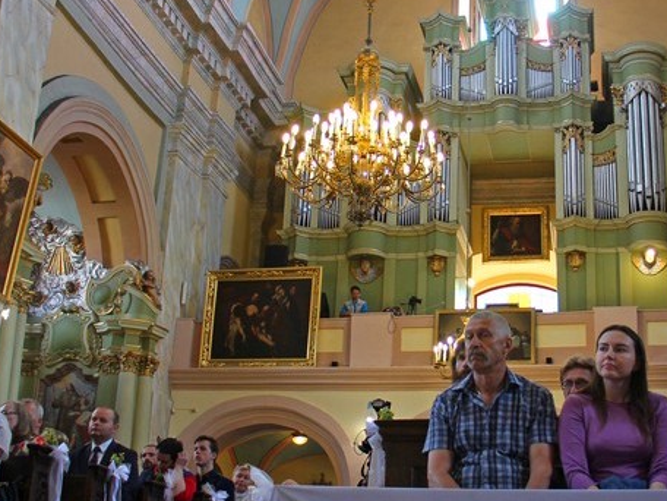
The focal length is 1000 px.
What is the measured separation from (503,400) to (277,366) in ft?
32.9

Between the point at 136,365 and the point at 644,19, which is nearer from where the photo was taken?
the point at 136,365

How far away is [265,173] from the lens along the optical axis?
16.6 meters

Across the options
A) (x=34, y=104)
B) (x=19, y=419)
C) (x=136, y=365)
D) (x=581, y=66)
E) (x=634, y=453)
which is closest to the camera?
(x=634, y=453)

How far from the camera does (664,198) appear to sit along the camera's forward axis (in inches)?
560

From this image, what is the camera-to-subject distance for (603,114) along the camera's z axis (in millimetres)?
15958

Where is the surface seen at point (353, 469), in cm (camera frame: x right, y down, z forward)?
(25, 276, 1262)

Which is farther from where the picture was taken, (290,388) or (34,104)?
(290,388)

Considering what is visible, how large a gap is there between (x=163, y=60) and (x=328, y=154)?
417 cm

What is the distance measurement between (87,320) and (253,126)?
4956 mm

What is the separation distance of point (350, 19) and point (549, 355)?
779cm

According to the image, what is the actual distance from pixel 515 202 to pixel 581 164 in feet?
6.98

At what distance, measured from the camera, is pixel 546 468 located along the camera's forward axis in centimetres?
325

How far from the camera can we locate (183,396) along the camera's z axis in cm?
1326

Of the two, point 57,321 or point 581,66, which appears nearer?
point 57,321

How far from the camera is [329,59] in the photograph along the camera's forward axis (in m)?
17.7

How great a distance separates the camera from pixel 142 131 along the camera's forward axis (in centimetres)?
1285

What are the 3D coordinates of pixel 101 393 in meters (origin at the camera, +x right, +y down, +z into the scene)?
(-2.74, 1.70, 12.20)

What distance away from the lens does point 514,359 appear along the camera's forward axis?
12.7 m

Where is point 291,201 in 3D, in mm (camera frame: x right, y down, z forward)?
(-625, -743, 15447)

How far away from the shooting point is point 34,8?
400 inches

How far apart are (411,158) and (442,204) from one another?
197 inches

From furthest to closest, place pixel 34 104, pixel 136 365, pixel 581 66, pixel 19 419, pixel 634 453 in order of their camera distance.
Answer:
pixel 581 66 → pixel 136 365 → pixel 34 104 → pixel 19 419 → pixel 634 453
